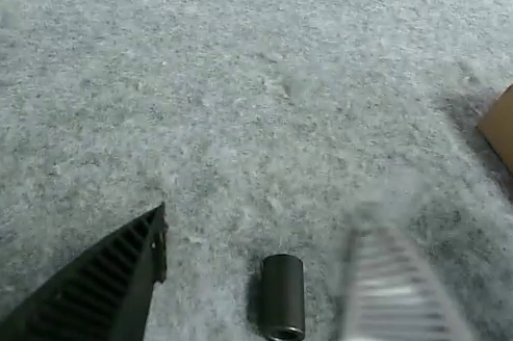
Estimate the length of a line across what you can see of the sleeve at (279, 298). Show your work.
True size: about 1.8 cm
Endpoints: (260, 298), (304, 298)
Apparent size = 304 - 260 = 44 px
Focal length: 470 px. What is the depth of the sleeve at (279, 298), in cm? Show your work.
Distance = focal length * true size / apparent size = 470 * 1.8 / 44 = 19.2 cm
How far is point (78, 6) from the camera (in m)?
0.308
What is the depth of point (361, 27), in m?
0.365
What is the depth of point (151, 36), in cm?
30.3
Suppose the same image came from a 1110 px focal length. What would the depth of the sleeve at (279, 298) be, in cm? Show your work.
Distance = focal length * true size / apparent size = 1110 * 1.8 / 44 = 45.4 cm
